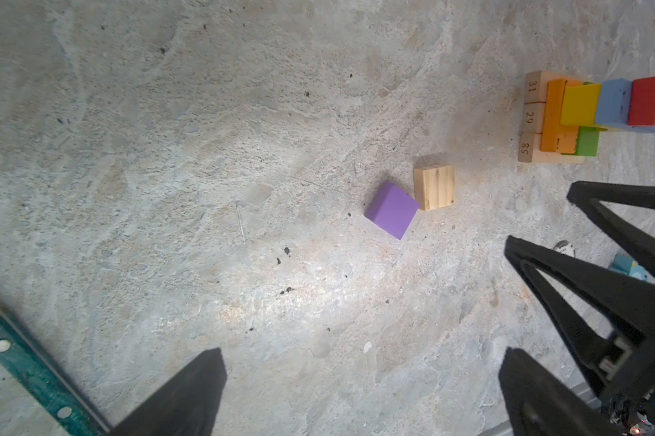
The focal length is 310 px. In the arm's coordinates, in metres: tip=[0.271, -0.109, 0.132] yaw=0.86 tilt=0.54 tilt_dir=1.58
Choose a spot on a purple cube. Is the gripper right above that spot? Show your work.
Purple cube: at (392, 211)
Where the gripper would land: (283, 248)
Gap right in the image ~ 0.075 m
Gap up in the image ~ 0.020 m
Image right, in the arm's axes = (cos(yaw), sin(yaw)) = (cos(0.86), sin(0.86)) = (0.652, 0.758)
Image up, in the arm's axes = (-sin(yaw), cos(yaw)) = (-0.758, 0.652)
Move = gap right * image right + gap up * image up = 0.075 * (0.652, 0.758) + 0.020 * (-0.758, 0.652) = (0.034, 0.070) m
Goal = tip + move = (0.271, -0.109) + (0.034, 0.070) = (0.305, -0.039) m
Length of the move = sqrt(0.034**2 + 0.070**2) = 0.078 m
Lined up (within 0.02 m)? 0.078 >= 0.02, so no
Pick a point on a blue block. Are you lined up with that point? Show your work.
Blue block: at (613, 105)
Where the gripper would land: (283, 248)
Gap right in the image ~ 0.224 m
Gap up in the image ~ 0.091 m
Image right, in the arm's axes = (cos(yaw), sin(yaw)) = (cos(0.86), sin(0.86)) = (0.652, 0.758)
Image up, in the arm's axes = (-sin(yaw), cos(yaw)) = (-0.758, 0.652)
Move = gap right * image right + gap up * image up = 0.224 * (0.652, 0.758) + 0.091 * (-0.758, 0.652) = (0.077, 0.229) m
Goal = tip + move = (0.271, -0.109) + (0.077, 0.229) = (0.348, 0.120) m
Length of the move = sqrt(0.077**2 + 0.229**2) = 0.242 m
Lined up (within 0.02 m)? 0.242 >= 0.02, so no
